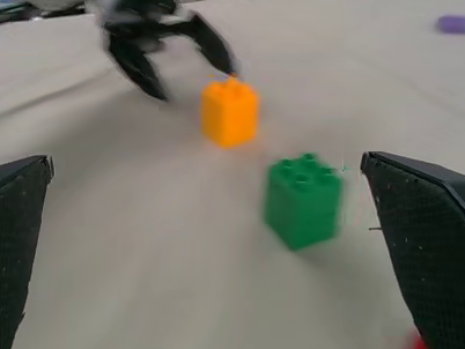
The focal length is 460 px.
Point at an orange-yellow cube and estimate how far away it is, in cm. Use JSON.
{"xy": [230, 110], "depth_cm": 32.4}
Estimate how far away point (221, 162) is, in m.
0.33
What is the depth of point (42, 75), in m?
0.47
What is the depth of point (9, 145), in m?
0.35
